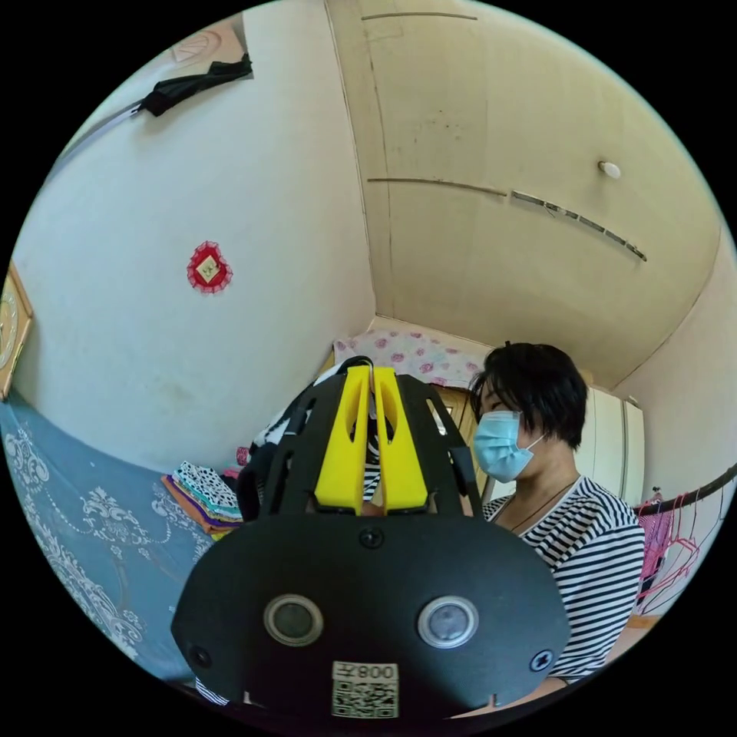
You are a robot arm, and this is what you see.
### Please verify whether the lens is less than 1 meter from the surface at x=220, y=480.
No.

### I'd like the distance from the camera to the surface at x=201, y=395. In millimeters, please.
1709 millimeters.

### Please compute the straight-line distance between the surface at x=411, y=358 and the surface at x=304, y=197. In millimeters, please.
2690 millimeters.

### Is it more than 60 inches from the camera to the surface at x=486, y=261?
Yes.

